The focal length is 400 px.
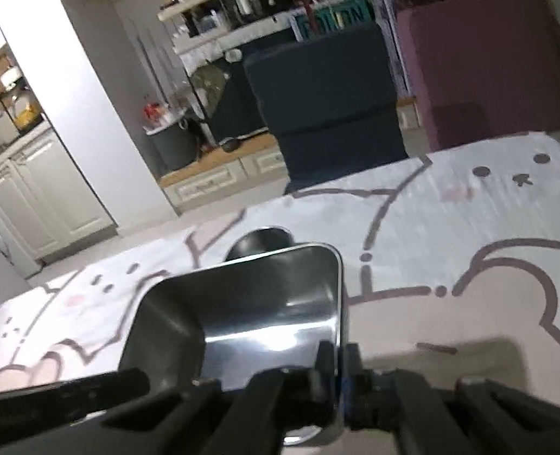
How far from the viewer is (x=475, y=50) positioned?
1541 millimetres

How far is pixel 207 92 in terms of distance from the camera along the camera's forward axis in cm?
207.9

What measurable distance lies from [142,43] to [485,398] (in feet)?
8.642

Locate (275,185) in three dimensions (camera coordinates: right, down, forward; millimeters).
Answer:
(-25, -229, 2213)

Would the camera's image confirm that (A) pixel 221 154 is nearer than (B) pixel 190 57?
No

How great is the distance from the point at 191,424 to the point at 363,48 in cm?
108.1

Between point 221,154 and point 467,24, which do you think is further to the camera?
point 221,154

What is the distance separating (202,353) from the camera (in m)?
0.229

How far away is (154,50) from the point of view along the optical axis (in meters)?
2.272

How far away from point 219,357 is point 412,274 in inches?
9.63

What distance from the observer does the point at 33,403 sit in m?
0.126

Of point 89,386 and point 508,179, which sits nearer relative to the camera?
point 89,386

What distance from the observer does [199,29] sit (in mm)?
1894

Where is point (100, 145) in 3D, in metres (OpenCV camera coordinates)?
(-1.049, -0.485, 2.149)

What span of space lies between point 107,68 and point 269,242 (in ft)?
6.665

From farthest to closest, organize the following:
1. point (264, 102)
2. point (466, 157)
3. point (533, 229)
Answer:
point (264, 102) → point (466, 157) → point (533, 229)

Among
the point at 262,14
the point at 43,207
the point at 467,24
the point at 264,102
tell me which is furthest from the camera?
the point at 43,207

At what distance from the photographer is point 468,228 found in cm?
41.0

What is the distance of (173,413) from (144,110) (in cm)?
245.4

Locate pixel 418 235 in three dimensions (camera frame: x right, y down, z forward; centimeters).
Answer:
(15.4, 0.8, 43.4)

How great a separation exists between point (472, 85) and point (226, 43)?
3.987 feet

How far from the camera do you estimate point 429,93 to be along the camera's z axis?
1.652 metres

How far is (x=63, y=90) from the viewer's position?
1.939m
